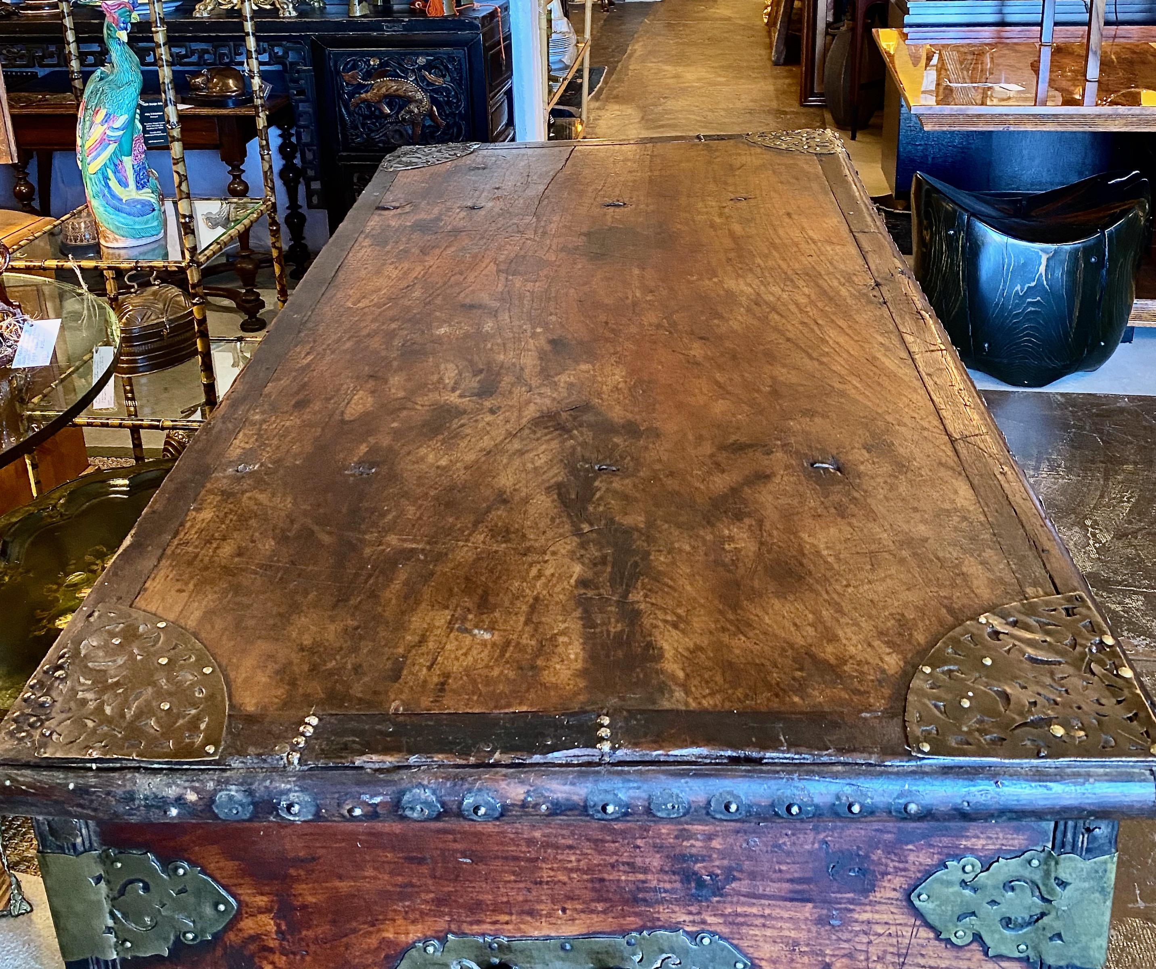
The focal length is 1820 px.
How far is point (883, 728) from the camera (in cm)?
180.4
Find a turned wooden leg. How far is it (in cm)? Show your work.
Position in the image: (243, 248)
Edge pixels: (229, 125), (254, 331)
Size in the image = sqrt((254 - 229)^2 + (331 - 125)^2) = 208 px
Actual size ≈ 44.5 cm
Depth = focal length * actual size / size in the image = 1820 * 44.5 / 208 = 389.4 cm
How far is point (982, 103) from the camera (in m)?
3.308
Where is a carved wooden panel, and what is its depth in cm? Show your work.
Position in the image: (400, 97)
Edge pixels: (337, 97), (467, 97)
Size in the image = 467 - 337 = 130 px
Actual size ≈ 26.9 cm
Depth = focal length * actual size / size in the image = 1820 * 26.9 / 130 = 376.6 cm
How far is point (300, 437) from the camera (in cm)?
209.9
